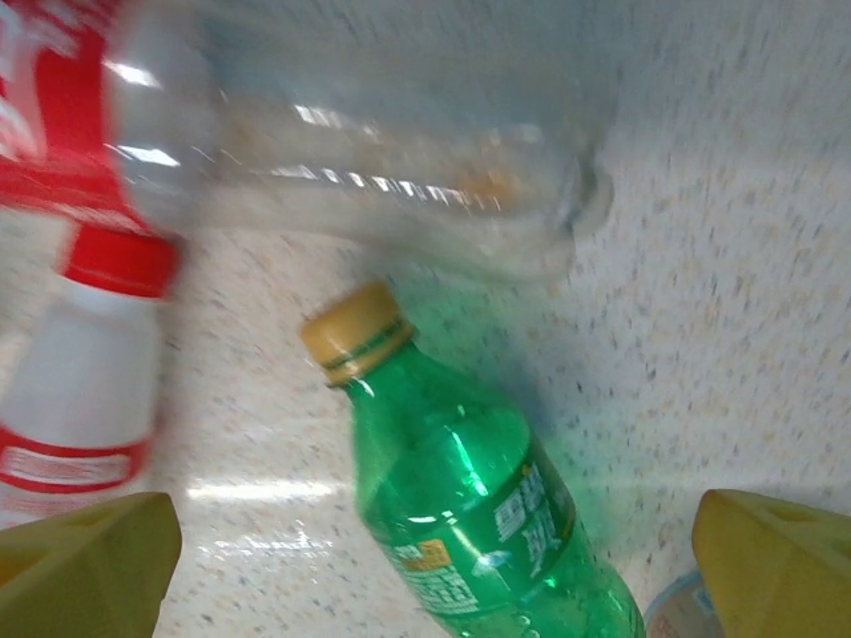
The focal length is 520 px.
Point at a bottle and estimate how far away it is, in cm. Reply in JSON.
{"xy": [462, 499], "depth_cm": 14.3}
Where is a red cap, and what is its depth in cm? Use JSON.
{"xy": [120, 262], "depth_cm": 15.0}
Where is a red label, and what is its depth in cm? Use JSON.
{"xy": [33, 465], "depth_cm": 14.3}
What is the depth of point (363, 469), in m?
0.155
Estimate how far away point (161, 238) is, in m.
0.160
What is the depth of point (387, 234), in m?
0.180
